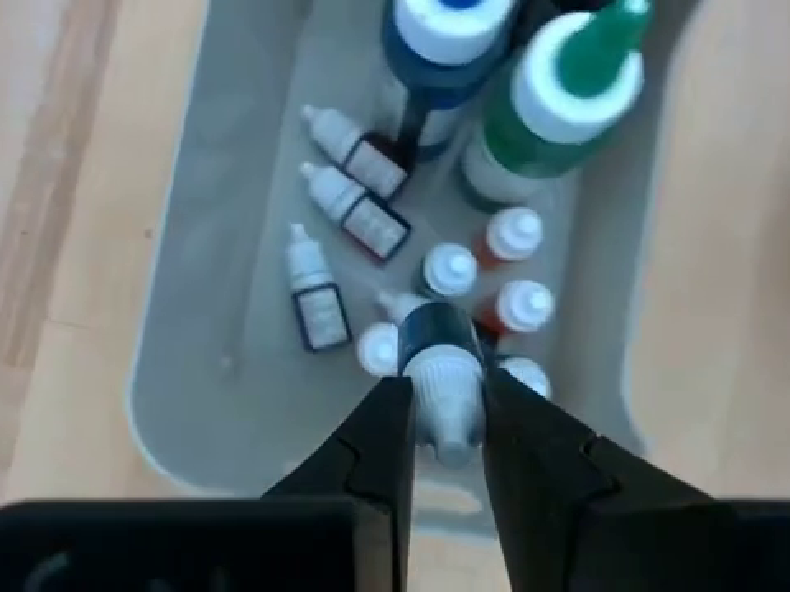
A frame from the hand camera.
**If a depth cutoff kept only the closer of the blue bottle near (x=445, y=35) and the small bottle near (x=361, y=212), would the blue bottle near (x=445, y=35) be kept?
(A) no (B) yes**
(B)

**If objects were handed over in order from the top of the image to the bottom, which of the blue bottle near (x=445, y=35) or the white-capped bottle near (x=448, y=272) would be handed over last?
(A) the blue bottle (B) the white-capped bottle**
(B)

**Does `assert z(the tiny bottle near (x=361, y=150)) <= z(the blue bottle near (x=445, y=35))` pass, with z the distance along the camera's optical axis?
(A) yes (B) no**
(B)

